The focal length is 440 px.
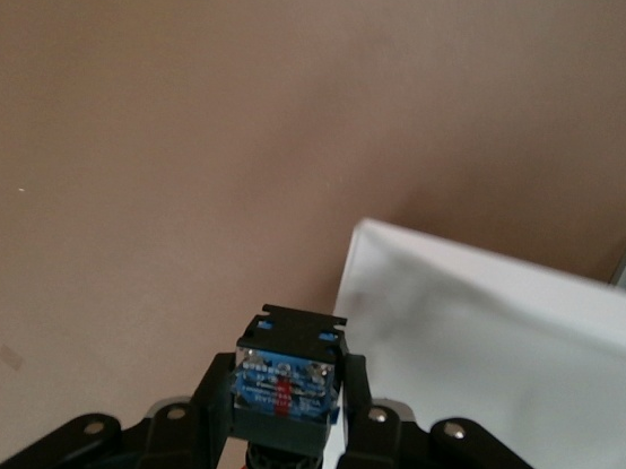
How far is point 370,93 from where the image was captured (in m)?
0.331

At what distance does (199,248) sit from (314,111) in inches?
6.61

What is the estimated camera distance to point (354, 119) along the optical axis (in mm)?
340

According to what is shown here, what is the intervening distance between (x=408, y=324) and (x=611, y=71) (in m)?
0.224

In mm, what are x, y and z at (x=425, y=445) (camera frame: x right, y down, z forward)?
(29, 54, 112)

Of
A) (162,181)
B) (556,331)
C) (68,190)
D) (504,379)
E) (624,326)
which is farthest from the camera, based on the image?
(68,190)

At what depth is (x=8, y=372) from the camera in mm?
533

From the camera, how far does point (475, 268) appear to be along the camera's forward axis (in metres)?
0.199

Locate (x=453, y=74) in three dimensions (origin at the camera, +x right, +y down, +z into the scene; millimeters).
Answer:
(103, -117, 312)

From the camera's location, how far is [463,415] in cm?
26.8

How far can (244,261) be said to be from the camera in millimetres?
405

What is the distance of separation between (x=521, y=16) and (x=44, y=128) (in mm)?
417

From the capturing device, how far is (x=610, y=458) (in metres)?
0.258

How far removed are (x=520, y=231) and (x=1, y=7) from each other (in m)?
0.480

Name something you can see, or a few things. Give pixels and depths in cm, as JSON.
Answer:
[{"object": "white drawer", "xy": [498, 345], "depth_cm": 24.3}]

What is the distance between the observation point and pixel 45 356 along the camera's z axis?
1.669 feet

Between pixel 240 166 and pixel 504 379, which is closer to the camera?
pixel 504 379

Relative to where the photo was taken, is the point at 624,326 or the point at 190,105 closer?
the point at 624,326
